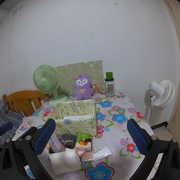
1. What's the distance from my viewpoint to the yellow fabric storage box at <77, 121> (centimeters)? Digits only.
27.7
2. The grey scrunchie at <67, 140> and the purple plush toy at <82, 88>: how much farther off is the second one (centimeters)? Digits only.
39.1
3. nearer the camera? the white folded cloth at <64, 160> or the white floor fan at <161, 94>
white folded cloth
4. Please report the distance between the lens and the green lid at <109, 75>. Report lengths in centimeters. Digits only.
59.8
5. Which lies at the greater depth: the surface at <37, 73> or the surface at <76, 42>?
surface at <76, 42>
